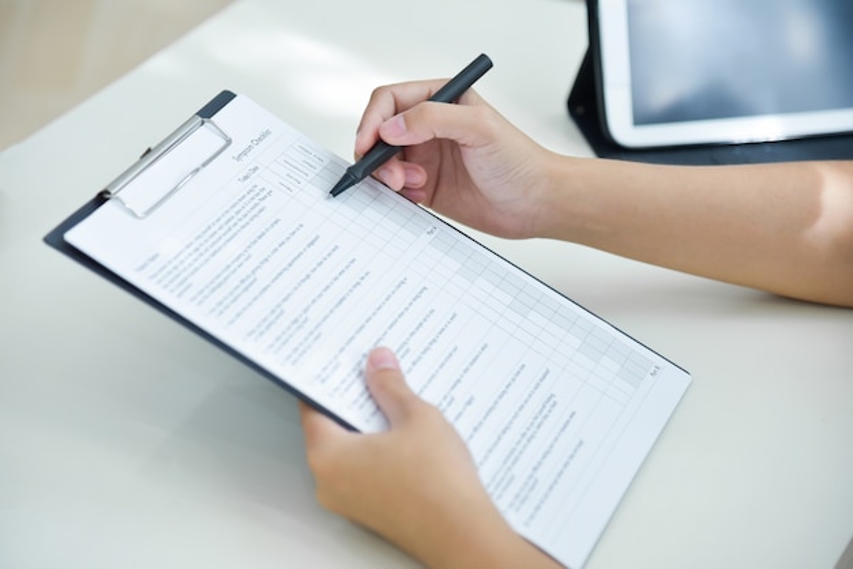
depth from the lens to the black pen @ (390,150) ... 74.0 centimeters.
